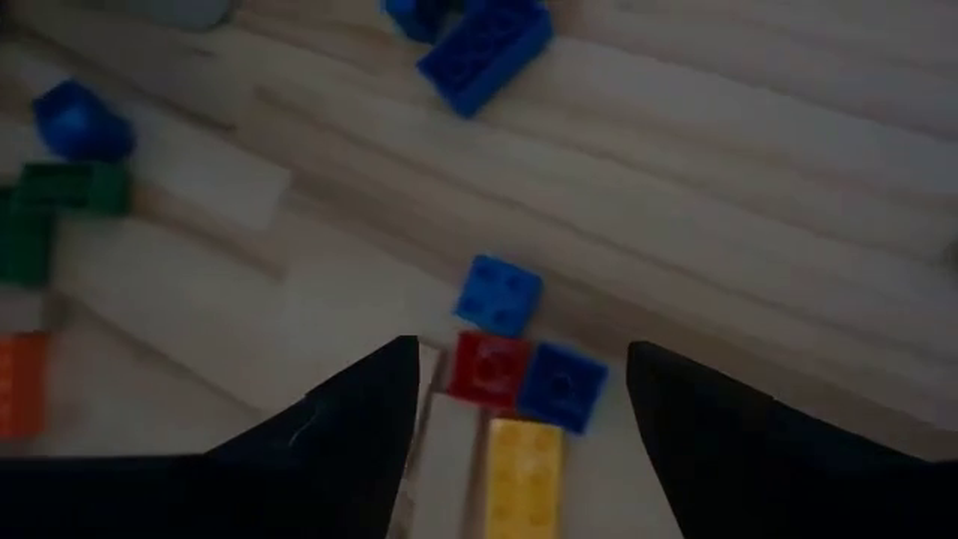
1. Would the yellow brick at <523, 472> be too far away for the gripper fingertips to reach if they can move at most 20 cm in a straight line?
no
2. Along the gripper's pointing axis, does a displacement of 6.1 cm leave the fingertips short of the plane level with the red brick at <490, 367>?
yes
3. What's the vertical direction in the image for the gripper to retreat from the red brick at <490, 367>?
up
